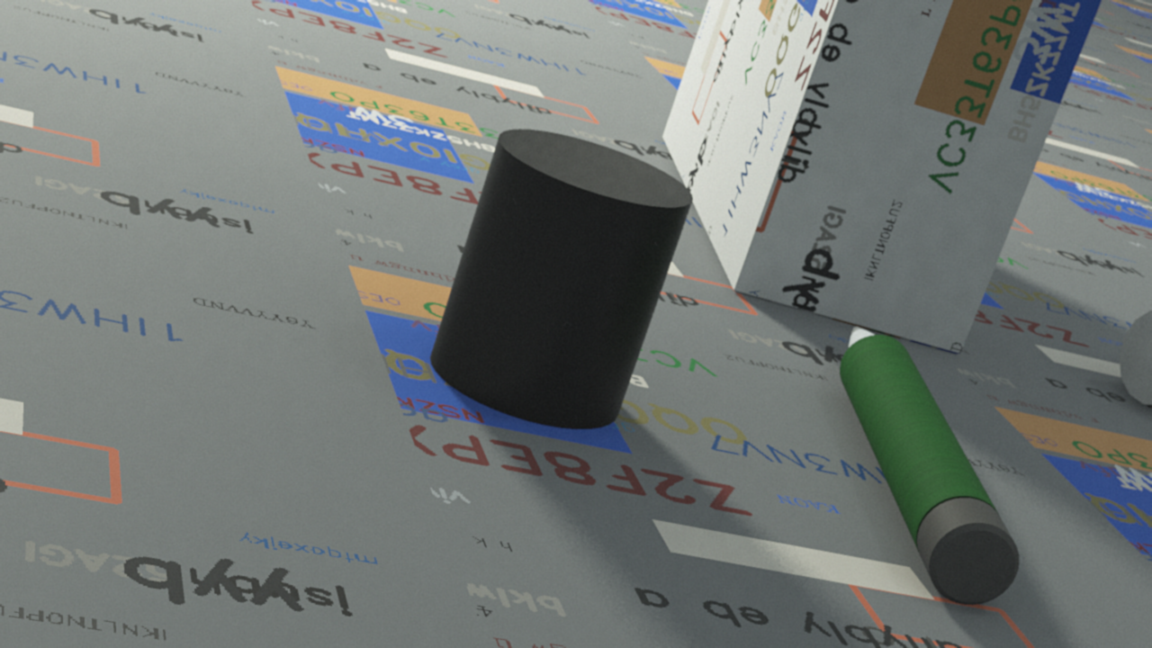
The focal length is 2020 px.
Q1. Taking 29 inches as the threshold, is the marker at (928, 472) beyond it from the camera?
A1. No.

Q2. How far back from the lens is point (922, 382)? Round it. Write numbers in words.
A2. Seventeen inches.

Q3. Pick the nearer of the cylinder at (559, 279) and point (831, 182).
A3. The cylinder at (559, 279).

Q4. Say which is more distant from the camera: point (952, 295) or point (1073, 100).
A4. Point (1073, 100).

Q5. If I drew a straight line from the marker at (928, 472) to the cylinder at (559, 279), how long would it be? Round it. Write numbers in words.
A5. Three inches.

